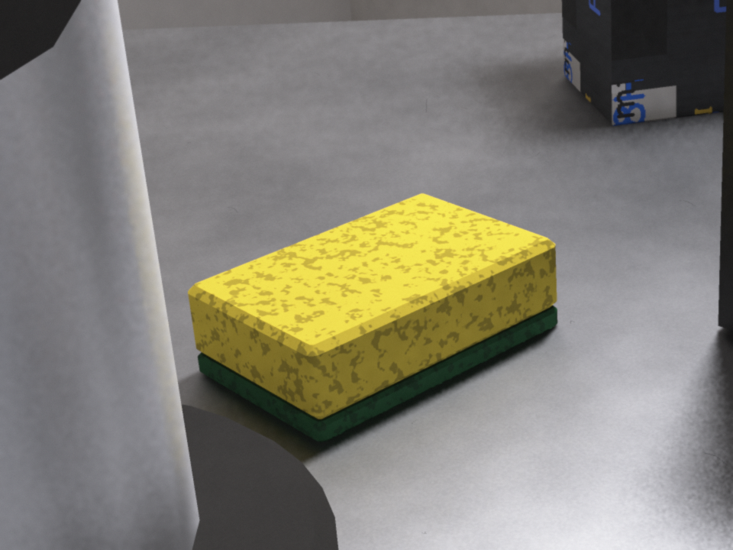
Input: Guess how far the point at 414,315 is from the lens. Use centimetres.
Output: Around 36.1 centimetres.
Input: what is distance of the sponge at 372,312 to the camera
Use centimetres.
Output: Around 35.7 centimetres.
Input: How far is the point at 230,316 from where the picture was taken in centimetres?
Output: Around 36.7 centimetres.
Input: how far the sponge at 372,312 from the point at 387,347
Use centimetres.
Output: Around 0.9 centimetres.
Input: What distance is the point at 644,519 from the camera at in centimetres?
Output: Around 31.4 centimetres.
